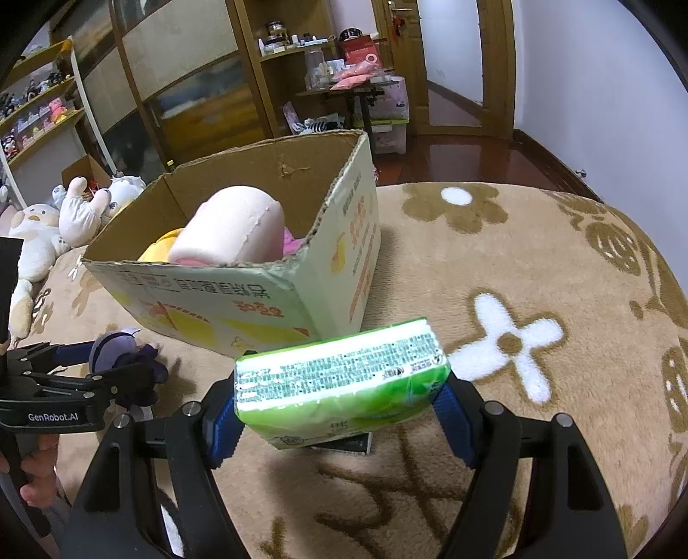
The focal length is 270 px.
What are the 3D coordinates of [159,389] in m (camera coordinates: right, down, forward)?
(-0.163, 0.092, 0.182)

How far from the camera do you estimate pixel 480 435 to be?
0.206 feet

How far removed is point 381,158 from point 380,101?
347 millimetres

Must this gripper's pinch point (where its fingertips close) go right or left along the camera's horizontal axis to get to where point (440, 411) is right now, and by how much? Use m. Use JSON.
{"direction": "right", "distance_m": 0.035}

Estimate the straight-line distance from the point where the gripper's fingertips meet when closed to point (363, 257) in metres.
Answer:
0.071

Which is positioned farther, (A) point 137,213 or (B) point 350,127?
(B) point 350,127

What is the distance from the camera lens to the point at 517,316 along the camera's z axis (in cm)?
16.4

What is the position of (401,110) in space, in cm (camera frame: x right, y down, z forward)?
(30.3, -90.3, 112.8)

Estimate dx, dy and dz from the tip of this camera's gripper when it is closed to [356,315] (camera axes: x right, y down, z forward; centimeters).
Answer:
(0.8, -1.7, 4.5)

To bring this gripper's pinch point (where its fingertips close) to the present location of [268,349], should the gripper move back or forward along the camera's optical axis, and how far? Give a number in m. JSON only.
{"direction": "forward", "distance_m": 0.023}

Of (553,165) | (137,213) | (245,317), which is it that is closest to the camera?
(245,317)

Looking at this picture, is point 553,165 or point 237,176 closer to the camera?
point 237,176

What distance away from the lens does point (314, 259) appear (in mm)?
100

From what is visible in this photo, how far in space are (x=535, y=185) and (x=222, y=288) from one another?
154.8 cm

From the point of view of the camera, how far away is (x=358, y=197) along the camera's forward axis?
5.90 inches

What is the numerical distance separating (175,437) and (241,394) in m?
0.028

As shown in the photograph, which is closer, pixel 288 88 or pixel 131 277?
pixel 131 277

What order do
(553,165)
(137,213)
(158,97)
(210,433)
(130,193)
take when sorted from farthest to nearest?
(553,165)
(158,97)
(130,193)
(137,213)
(210,433)

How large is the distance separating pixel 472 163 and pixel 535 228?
1.322 m

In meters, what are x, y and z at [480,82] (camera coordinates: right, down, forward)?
(0.924, -1.359, 1.205)

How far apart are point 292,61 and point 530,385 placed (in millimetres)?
1490

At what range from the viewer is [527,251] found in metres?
0.199

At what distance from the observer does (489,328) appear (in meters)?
0.166

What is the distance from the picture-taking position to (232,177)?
0.228 meters

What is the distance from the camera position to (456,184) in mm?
280

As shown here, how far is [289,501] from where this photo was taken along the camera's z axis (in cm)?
11.8

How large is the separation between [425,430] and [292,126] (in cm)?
137.6
